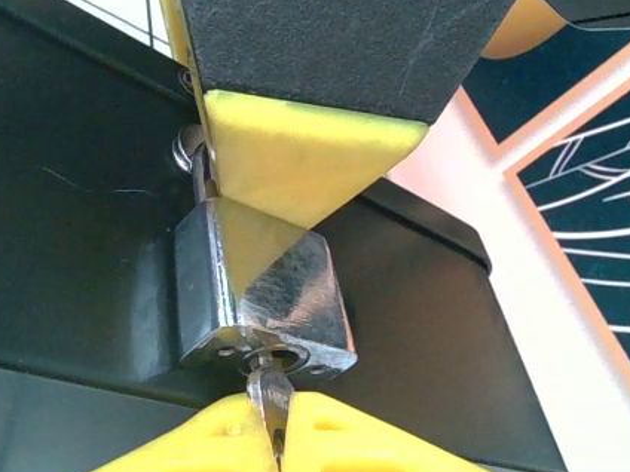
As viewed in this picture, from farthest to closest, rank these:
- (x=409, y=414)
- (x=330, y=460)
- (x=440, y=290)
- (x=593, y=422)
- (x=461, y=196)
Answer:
(x=461, y=196), (x=593, y=422), (x=440, y=290), (x=409, y=414), (x=330, y=460)

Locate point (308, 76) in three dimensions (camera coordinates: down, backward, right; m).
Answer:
(-0.022, -0.081, -0.001)

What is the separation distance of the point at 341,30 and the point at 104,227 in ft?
0.17

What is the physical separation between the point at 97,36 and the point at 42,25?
0.040 ft

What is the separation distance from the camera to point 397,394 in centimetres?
12.7

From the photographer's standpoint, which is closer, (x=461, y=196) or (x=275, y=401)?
(x=275, y=401)

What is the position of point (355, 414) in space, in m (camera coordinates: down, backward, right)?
(0.025, -0.083, 0.006)

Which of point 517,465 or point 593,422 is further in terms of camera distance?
point 593,422

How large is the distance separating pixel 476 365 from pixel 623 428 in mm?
389

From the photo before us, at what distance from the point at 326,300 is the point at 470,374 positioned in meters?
0.07

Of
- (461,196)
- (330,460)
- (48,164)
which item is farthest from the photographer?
(461,196)

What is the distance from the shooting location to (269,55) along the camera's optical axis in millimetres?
79

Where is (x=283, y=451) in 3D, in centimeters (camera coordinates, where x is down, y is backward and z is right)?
(2.7, -7.3, -0.4)

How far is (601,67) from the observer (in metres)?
0.57

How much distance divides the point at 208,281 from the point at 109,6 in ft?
1.54

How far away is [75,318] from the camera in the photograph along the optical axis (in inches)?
3.33

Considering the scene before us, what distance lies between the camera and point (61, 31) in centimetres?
11.1

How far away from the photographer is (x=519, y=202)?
0.59 meters

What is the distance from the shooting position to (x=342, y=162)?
0.09m

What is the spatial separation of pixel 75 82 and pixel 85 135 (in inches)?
0.52

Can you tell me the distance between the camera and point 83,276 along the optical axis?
89 millimetres

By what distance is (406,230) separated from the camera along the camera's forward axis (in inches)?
6.74

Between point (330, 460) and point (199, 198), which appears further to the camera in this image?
point (199, 198)
